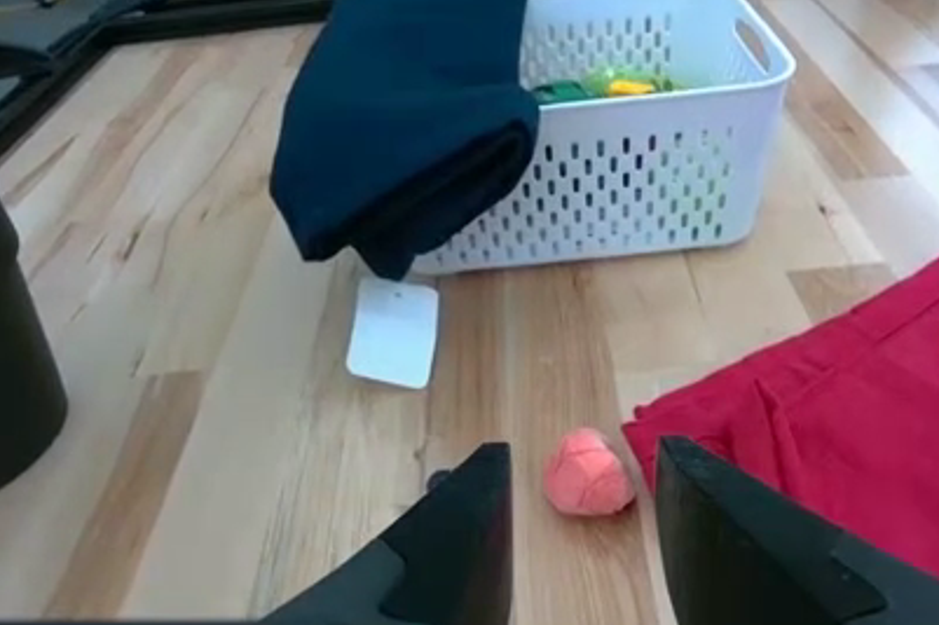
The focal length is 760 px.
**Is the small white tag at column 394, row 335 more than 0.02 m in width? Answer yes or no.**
Yes.

